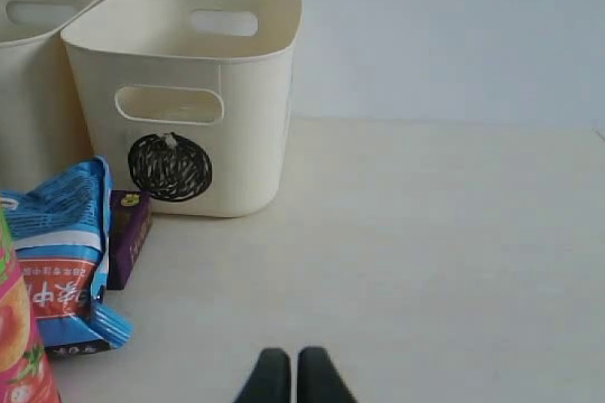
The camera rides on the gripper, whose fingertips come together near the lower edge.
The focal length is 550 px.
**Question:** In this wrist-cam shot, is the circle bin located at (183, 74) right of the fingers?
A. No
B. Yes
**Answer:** A. No

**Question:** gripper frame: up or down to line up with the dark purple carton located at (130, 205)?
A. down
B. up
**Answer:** A. down

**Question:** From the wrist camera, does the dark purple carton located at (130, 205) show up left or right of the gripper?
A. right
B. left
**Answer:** B. left

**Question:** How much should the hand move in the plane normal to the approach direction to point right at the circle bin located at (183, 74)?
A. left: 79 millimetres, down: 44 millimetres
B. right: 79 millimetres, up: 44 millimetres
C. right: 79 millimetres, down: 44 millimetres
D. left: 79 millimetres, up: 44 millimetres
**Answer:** D. left: 79 millimetres, up: 44 millimetres

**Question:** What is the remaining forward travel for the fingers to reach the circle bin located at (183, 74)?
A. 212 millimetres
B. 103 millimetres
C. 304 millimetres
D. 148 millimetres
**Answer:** C. 304 millimetres

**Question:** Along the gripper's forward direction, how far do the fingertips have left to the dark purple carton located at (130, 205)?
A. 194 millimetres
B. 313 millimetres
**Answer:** B. 313 millimetres

